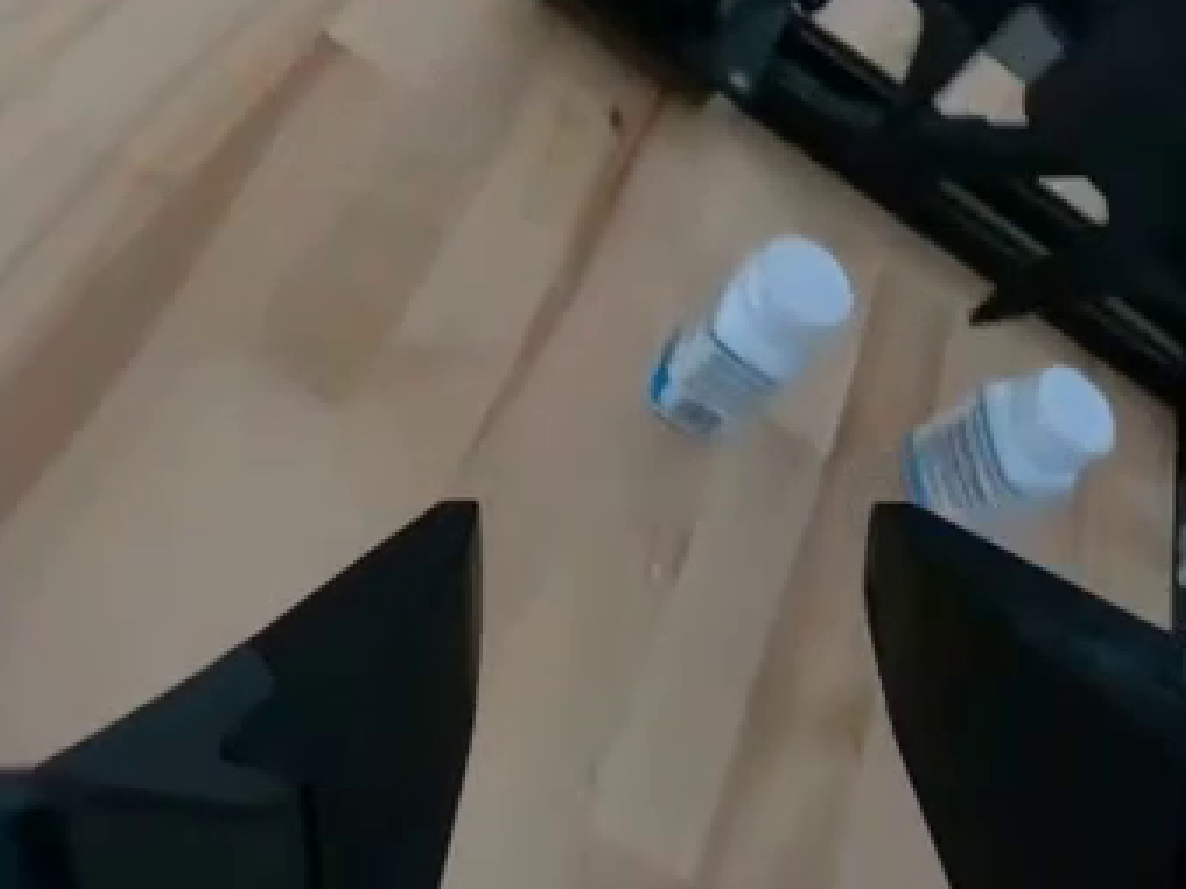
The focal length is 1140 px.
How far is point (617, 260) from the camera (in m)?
0.491
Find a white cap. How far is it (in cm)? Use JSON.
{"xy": [1054, 404], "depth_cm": 43.5}
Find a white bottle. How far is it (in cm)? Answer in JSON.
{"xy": [753, 341], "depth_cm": 41.2}
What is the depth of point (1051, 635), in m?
0.077
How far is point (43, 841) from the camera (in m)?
0.034
